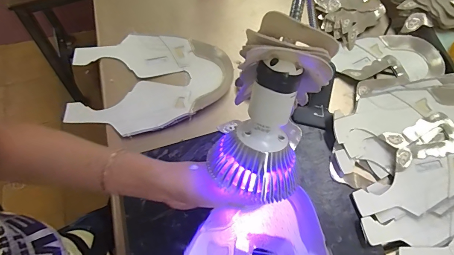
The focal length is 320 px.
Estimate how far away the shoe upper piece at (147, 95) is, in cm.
50.6
